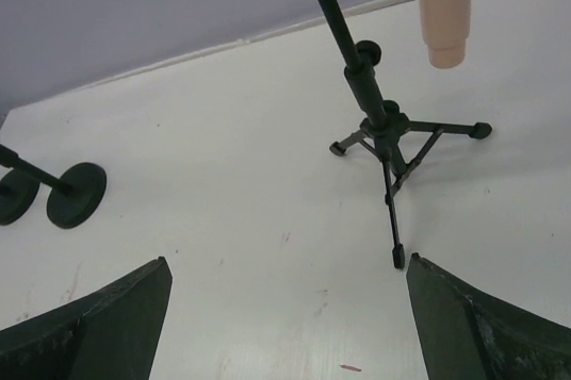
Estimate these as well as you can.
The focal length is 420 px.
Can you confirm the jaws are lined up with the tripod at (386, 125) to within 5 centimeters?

No.

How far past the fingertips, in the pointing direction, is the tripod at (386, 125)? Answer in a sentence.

The remaining forward travel before the fingers are even with the tripod at (386, 125) is 19 centimeters.

